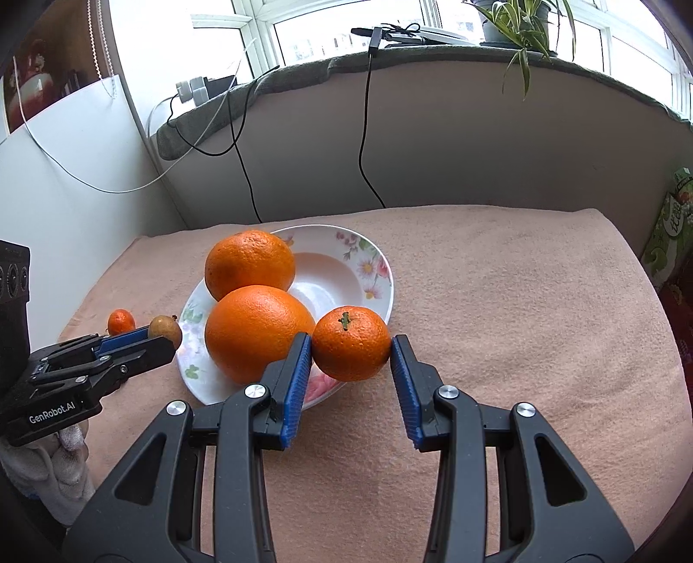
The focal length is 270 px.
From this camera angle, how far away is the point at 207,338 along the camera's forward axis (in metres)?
0.15

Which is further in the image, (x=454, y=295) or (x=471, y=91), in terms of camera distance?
(x=471, y=91)

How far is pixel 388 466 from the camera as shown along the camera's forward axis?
116 millimetres

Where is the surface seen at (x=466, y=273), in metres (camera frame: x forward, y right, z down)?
(0.206, 0.098, 0.000)

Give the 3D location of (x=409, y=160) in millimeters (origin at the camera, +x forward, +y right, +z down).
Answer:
(380, 95, -175)

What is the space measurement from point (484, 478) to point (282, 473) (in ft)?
0.42

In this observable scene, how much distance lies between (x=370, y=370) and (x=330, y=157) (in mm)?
371

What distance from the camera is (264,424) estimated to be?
0.218ft

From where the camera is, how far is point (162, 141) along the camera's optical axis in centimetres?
42.0

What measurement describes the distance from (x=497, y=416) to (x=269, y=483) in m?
0.13

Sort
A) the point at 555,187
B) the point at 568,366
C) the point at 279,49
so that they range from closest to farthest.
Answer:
the point at 568,366 < the point at 555,187 < the point at 279,49

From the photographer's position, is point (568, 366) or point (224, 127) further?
point (224, 127)

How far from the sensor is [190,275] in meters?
0.29

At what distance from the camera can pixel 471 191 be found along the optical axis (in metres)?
0.39

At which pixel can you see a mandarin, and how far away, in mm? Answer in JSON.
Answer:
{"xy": [351, 343], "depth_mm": 108}

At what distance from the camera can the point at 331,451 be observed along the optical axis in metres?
0.13

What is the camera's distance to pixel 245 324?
0.13 metres

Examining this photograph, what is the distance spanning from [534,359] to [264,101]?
1.544 feet
